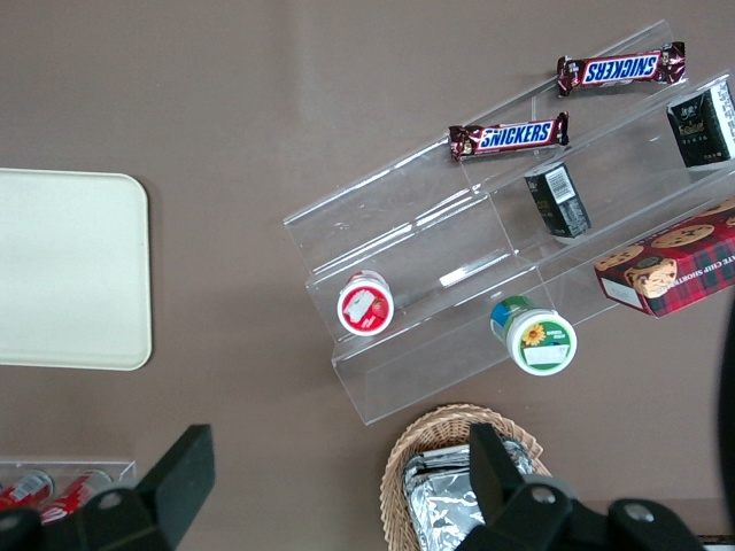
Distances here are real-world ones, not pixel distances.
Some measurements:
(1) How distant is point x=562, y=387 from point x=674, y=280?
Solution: about 29.4 centimeters
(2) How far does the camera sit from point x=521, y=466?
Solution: about 53.4 centimeters
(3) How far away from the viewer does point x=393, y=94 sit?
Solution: about 54.5 centimeters
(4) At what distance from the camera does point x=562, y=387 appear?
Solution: about 60.3 centimeters
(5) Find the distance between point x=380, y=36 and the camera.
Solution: about 53.4 centimeters
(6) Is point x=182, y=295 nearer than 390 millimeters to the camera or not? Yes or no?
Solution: no
